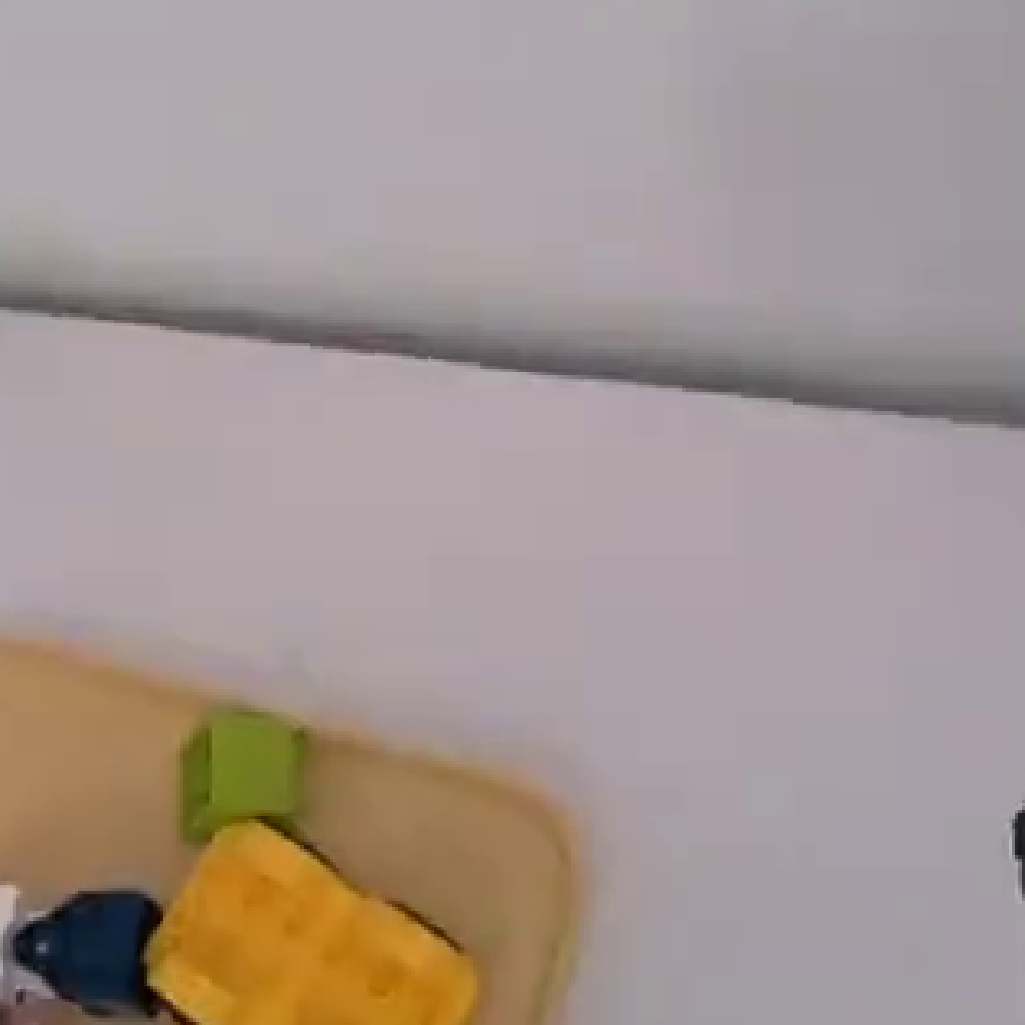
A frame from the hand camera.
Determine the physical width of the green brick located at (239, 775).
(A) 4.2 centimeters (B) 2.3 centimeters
(A)
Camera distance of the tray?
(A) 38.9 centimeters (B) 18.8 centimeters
(A)
